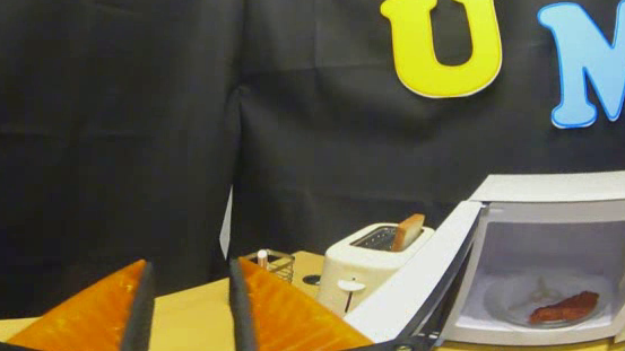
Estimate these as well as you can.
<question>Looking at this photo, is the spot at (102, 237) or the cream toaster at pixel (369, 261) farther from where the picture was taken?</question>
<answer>The spot at (102, 237)</answer>
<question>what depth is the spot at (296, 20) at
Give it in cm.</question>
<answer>101.9 centimetres</answer>
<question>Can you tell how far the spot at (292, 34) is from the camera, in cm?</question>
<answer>102.3 centimetres</answer>
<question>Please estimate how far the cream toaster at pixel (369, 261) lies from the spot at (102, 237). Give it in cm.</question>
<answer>67.7 centimetres</answer>
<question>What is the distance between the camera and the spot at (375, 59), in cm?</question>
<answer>89.8 centimetres</answer>
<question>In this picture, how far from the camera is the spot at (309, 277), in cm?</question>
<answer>68.7 centimetres</answer>
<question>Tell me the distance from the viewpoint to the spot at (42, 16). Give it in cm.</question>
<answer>60.1 centimetres</answer>
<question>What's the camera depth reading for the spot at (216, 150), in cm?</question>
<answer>100.8 centimetres</answer>
